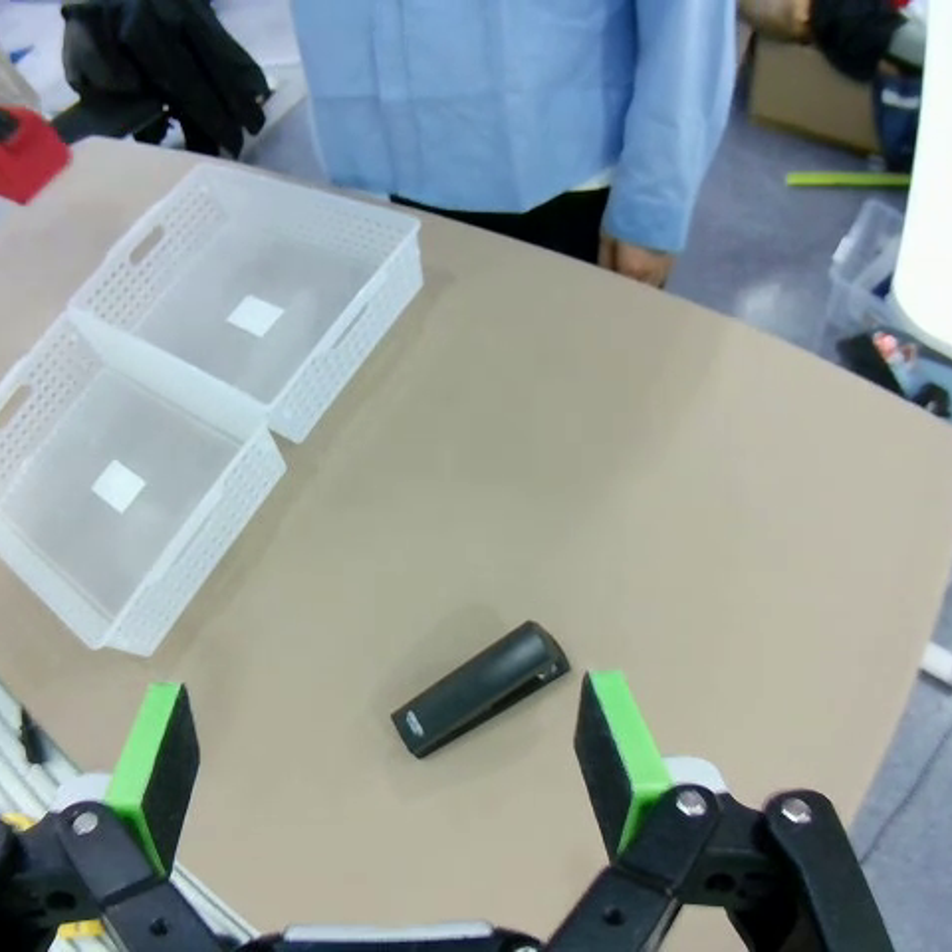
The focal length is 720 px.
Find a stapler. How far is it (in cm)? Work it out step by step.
Position in the image: (480, 689)
Edges: (401, 736), (557, 641)
Span in pixels = sqrt((557 - 401)^2 + (736 - 641)^2) = 183 px
Physical span ≈ 11.5 cm
Distance = focal length * physical span / span in pixels = 720 * 11.5 / 183 = 45.2 cm
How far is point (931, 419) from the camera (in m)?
0.461
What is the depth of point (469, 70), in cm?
55.4
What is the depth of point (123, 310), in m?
0.704
